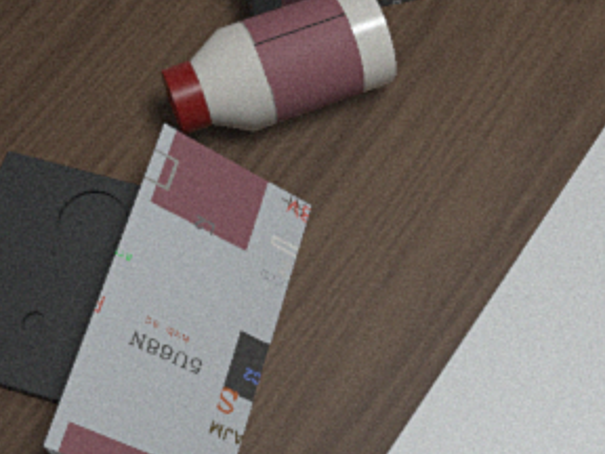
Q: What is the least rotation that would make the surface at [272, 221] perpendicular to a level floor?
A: 54°
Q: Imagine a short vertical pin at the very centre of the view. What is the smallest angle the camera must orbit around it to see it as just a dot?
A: 24°
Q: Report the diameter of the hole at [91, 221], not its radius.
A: 1.2 inches
